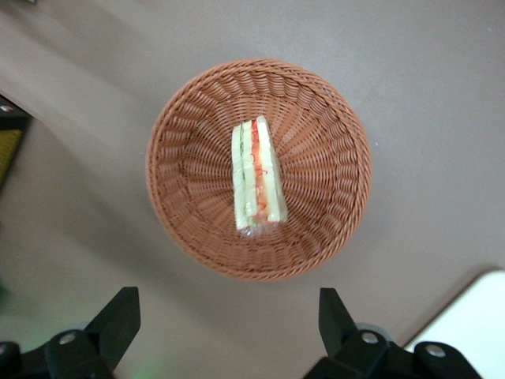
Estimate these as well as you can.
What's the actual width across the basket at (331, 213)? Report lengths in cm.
28.9 cm.

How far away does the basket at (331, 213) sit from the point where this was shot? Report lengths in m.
0.428 m.

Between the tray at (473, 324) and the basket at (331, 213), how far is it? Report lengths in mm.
289 mm.

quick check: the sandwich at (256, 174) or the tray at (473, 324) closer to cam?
The sandwich.

